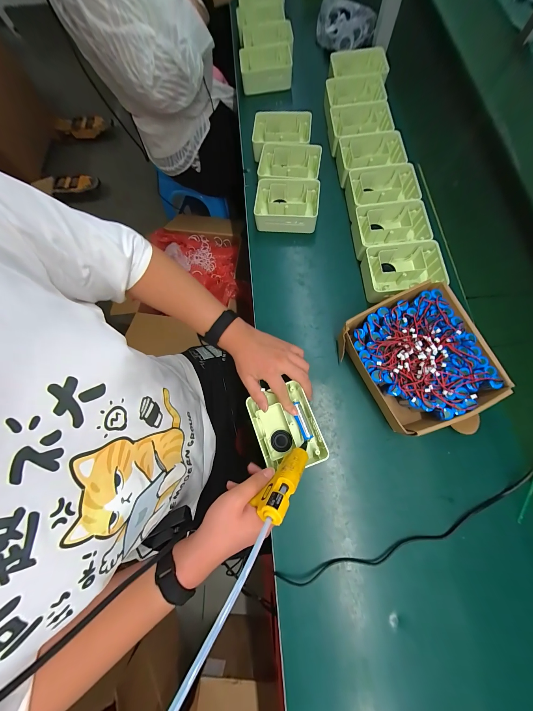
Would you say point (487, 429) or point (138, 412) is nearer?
point (138, 412)

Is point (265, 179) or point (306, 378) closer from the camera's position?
point (306, 378)

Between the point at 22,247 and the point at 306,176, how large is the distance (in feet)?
1.895

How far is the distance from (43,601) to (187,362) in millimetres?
443

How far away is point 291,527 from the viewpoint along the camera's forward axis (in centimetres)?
41.9

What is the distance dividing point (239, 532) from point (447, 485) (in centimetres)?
35.2

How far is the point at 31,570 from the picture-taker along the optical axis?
184mm

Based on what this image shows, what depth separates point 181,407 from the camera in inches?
15.90

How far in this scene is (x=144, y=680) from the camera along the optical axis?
71.5cm

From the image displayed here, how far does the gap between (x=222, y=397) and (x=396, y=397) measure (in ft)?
1.311

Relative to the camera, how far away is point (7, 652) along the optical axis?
17.6cm

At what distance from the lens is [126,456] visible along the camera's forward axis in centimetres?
28.2

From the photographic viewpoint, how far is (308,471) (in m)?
0.437

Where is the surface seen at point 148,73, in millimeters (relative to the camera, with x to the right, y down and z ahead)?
(-310, -738, 633)

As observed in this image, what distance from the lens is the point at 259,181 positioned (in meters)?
0.564

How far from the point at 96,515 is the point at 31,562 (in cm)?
5.1

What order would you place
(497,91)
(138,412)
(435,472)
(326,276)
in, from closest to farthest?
1. (138,412)
2. (435,472)
3. (326,276)
4. (497,91)

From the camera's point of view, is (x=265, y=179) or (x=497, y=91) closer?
(x=265, y=179)

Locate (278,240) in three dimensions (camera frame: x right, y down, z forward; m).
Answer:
(0.030, -0.281, 0.594)

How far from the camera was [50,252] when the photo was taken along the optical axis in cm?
25.7

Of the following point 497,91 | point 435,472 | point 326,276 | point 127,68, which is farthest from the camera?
point 497,91

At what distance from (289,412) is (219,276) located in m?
0.741

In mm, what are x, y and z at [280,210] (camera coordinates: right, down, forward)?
(34, -342, 569)
